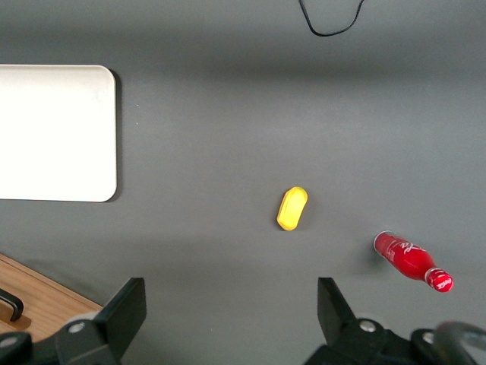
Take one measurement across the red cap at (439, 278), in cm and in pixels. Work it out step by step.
Actual size ≈ 2.7 cm
Edges: (433, 288), (445, 271)
Size in the image = √((445 − 433)² + (288 − 271)²) = 21 px
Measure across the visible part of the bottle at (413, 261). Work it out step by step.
Actual size ≈ 5.0 cm
Edges: (405, 275), (422, 249)
Size in the image = √((422 − 405)² + (275 − 249)²) = 31 px
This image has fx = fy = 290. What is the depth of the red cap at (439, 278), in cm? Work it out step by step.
Depth = focal length × actual size / size in the image = 290 × 2.7 / 21 = 37.3 cm
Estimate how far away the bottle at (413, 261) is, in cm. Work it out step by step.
Depth = focal length × actual size / size in the image = 290 × 5.0 / 31 = 46.8 cm
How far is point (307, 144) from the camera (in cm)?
56.0
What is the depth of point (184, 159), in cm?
57.1
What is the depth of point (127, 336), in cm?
12.0
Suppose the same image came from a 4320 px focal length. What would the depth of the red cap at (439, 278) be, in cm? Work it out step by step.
Depth = focal length × actual size / size in the image = 4320 × 2.7 / 21 = 555.4 cm
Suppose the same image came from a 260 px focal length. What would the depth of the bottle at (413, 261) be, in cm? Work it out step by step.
Depth = focal length × actual size / size in the image = 260 × 5.0 / 31 = 41.9 cm
